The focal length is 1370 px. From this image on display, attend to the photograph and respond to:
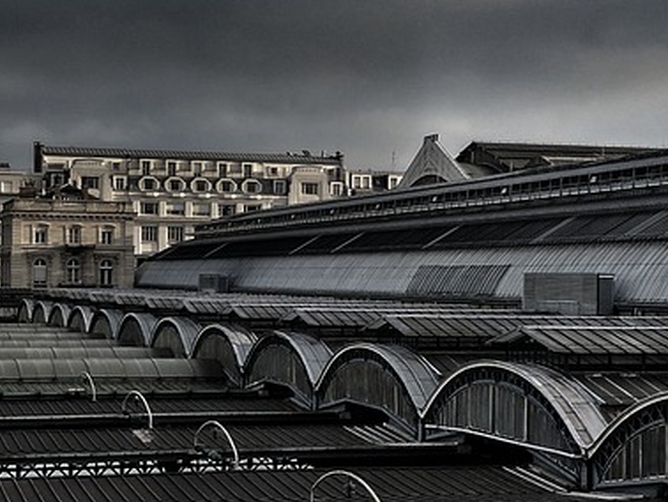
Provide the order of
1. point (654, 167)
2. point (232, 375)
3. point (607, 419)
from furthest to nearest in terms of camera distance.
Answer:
point (654, 167), point (232, 375), point (607, 419)

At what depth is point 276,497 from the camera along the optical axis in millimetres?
32446

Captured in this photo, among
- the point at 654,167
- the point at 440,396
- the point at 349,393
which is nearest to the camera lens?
the point at 440,396

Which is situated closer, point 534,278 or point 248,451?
point 248,451

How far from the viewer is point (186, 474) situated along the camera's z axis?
35.0 m

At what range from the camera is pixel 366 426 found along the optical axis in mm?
46099

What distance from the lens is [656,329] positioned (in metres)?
41.7

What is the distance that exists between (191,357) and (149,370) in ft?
13.2

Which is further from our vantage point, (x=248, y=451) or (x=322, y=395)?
(x=322, y=395)

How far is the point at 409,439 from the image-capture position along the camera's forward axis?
4332 cm

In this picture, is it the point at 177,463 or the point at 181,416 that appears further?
the point at 181,416

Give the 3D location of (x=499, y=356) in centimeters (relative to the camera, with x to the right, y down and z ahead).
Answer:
(569, 362, 4697)

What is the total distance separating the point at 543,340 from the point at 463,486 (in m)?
5.41

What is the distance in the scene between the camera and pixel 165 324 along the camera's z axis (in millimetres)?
76395

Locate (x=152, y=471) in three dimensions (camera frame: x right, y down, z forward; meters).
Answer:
(-5.30, 6.44, 39.91)

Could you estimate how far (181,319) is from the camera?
7559 cm

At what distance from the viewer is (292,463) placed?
127 ft

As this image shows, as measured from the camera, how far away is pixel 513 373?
36.8 meters

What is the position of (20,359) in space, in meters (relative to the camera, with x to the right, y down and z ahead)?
(-16.01, 5.55, 69.69)

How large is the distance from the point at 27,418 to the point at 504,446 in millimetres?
17675

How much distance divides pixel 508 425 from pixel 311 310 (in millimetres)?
22942

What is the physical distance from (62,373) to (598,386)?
3645 cm

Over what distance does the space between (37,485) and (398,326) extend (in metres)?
16.7
